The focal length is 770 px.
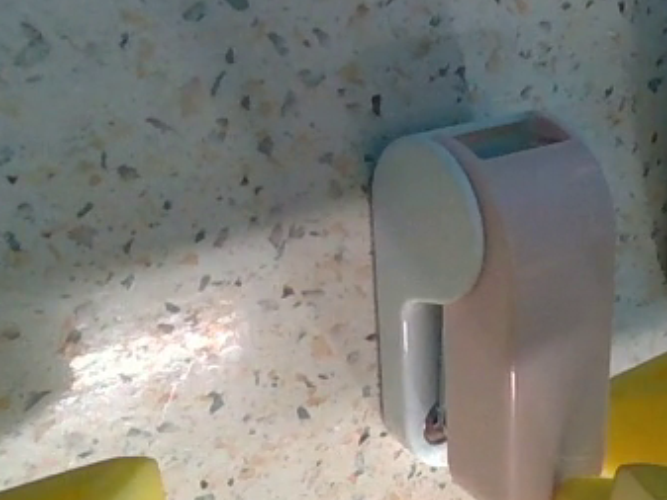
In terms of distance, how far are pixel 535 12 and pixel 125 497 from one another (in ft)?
0.338

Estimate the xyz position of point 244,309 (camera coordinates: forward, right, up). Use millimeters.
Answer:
(120, -14, -9)

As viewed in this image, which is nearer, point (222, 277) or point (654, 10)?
point (222, 277)

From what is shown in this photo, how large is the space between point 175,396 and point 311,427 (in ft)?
0.089

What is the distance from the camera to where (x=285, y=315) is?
124 millimetres

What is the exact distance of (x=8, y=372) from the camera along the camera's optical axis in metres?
0.103

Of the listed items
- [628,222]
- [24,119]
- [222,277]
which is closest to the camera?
[24,119]

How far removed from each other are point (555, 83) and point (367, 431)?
0.073m

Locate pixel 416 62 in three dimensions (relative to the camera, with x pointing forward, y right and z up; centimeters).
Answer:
(12.3, 1.4, 3.0)

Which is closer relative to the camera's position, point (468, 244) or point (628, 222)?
point (468, 244)

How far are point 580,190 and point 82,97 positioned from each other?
0.069 meters

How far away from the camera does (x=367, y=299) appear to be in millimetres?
132

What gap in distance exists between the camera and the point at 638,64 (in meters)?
0.153

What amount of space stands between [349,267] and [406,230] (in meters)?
0.013

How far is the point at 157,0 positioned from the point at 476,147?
0.047 metres

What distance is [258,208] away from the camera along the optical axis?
0.380 feet

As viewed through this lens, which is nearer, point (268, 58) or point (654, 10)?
point (268, 58)

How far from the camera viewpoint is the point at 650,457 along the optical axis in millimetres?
138

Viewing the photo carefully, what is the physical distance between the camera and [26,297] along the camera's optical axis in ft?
0.333

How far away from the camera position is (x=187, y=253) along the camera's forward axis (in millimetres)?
112

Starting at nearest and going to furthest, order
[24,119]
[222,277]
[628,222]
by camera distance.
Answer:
1. [24,119]
2. [222,277]
3. [628,222]

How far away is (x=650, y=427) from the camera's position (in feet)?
0.449

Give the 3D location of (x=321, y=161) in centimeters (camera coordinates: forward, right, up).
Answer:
(11.9, -0.2, 1.4)
